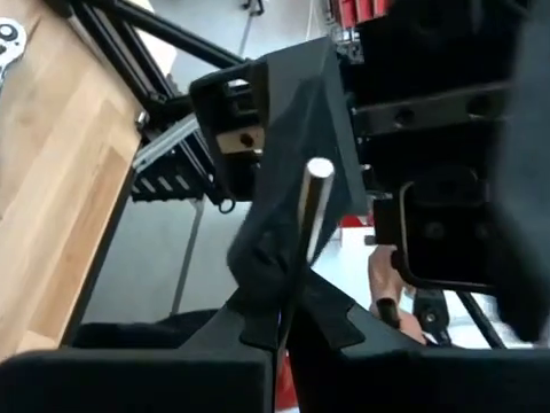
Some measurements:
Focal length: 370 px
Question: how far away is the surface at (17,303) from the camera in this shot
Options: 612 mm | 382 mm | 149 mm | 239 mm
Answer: 382 mm

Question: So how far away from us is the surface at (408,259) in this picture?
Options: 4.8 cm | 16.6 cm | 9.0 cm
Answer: 16.6 cm

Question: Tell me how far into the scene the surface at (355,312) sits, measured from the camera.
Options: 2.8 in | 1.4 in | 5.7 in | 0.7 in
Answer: 2.8 in

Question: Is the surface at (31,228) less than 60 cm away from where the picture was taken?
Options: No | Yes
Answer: Yes

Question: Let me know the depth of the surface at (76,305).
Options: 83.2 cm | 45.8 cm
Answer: 45.8 cm

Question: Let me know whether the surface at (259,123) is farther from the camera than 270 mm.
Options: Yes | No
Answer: No

